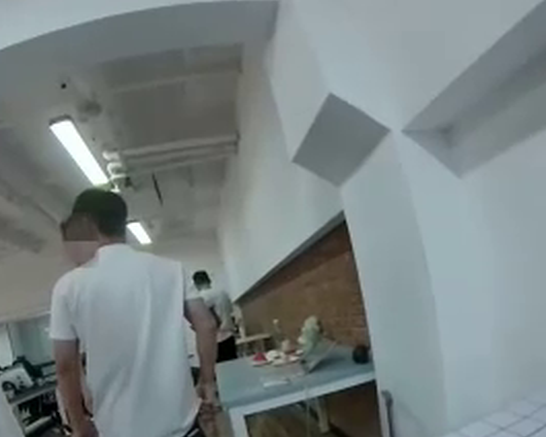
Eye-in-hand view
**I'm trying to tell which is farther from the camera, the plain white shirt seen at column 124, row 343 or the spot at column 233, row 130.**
Farther: the spot at column 233, row 130

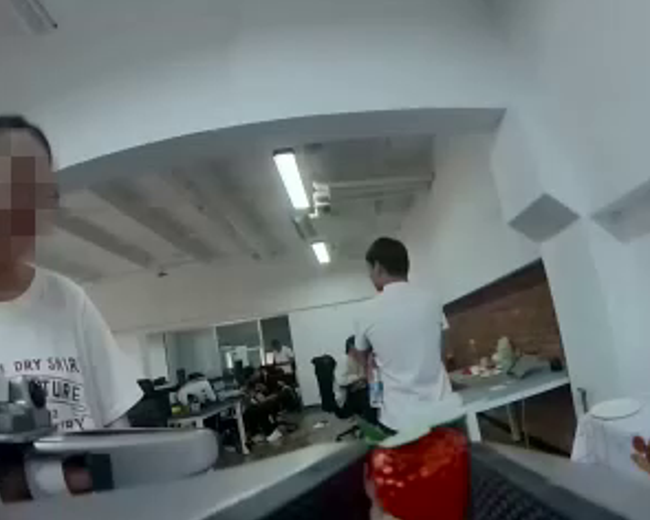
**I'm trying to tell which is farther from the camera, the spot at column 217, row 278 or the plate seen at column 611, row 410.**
Farther: the spot at column 217, row 278

